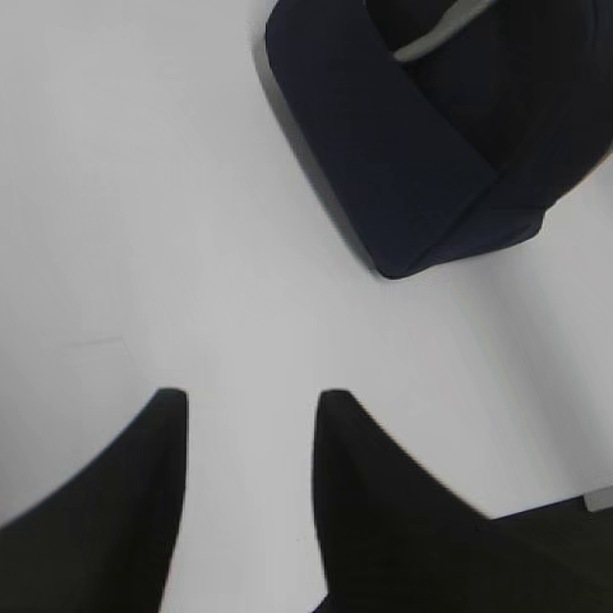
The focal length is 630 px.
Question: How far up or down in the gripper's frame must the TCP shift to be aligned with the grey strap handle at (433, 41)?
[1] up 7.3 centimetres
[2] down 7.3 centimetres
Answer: 1

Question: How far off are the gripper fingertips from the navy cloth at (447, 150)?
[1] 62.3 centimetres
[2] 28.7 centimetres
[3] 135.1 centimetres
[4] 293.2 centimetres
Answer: 2

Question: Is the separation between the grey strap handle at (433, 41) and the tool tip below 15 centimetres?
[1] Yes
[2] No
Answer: 2

